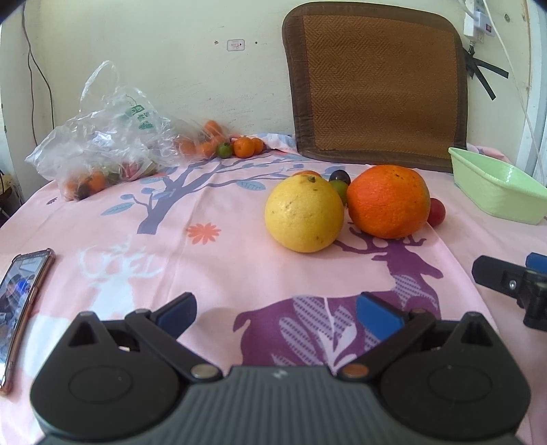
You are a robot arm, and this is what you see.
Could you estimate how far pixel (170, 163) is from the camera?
38.1 centimetres.
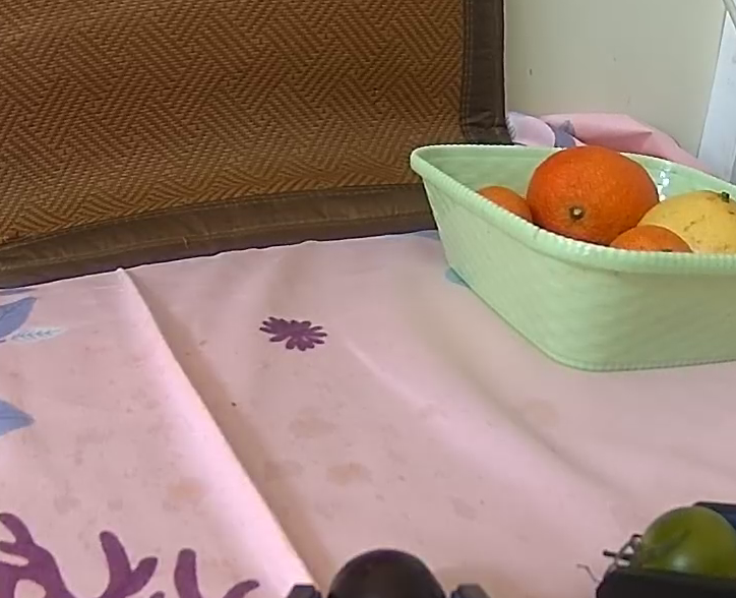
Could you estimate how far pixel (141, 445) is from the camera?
22.1 centimetres.
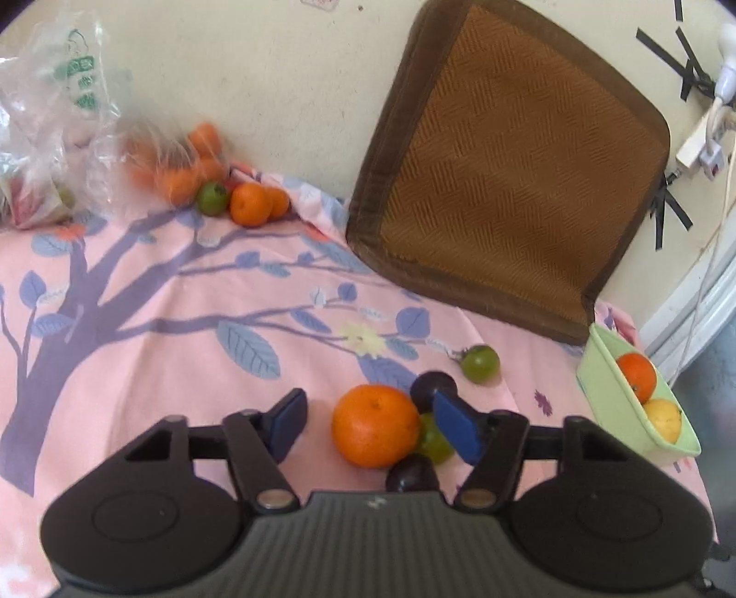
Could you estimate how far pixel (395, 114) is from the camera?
29.0 centimetres.
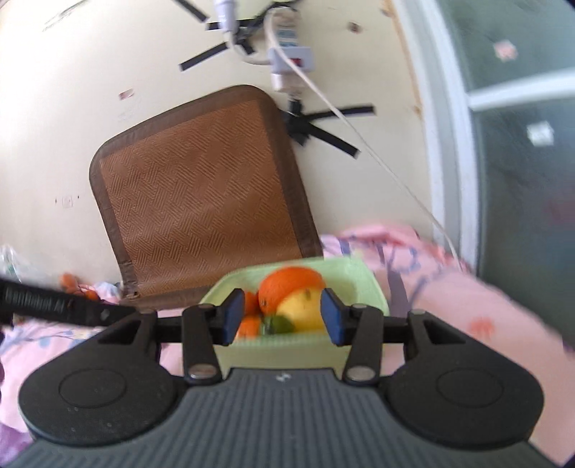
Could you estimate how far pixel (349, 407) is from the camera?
4.5 centimetres.
